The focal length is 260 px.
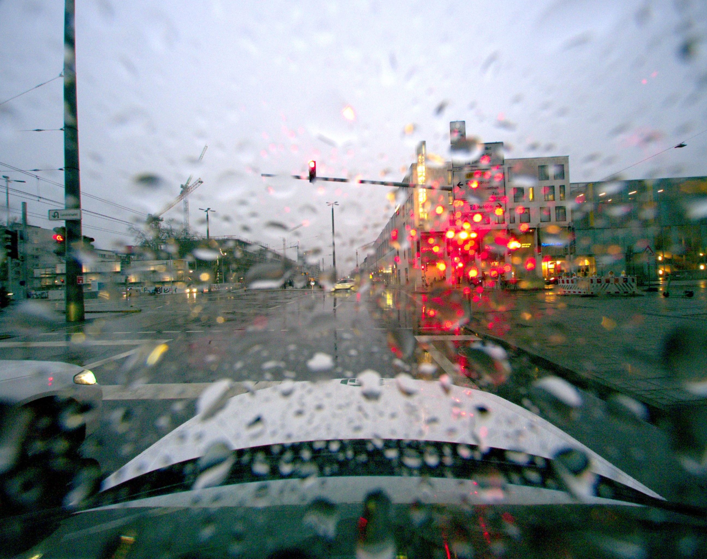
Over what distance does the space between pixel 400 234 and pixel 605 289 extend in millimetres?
42283

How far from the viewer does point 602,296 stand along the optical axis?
14916 millimetres

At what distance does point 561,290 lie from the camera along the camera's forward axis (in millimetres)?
17053

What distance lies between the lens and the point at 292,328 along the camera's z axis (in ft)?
26.7

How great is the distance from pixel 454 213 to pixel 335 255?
36.3 m

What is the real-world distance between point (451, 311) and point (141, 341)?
1062cm

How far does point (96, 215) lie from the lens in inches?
408

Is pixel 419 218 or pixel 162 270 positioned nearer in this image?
pixel 419 218

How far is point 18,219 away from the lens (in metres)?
9.31

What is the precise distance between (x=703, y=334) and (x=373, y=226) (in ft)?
171

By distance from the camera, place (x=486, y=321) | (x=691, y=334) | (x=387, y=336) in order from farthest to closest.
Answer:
(x=387, y=336) → (x=486, y=321) → (x=691, y=334)

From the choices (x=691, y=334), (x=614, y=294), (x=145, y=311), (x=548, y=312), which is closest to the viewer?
(x=691, y=334)

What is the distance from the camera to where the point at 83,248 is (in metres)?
10.2

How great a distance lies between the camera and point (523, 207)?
10.1 meters

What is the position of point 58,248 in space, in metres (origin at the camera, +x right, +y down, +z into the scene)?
(-11.35, -1.09, 10.02)

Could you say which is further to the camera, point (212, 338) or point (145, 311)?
point (145, 311)

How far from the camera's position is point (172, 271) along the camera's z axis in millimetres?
66752

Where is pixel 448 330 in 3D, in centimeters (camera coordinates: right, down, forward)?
(254, 148, 750)

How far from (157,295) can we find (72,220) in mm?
67003

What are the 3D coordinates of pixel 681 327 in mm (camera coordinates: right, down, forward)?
(7497, 1147, 6139)

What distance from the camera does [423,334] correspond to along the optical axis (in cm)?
708

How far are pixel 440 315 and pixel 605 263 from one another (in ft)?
43.6

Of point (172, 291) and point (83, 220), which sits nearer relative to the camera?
point (83, 220)
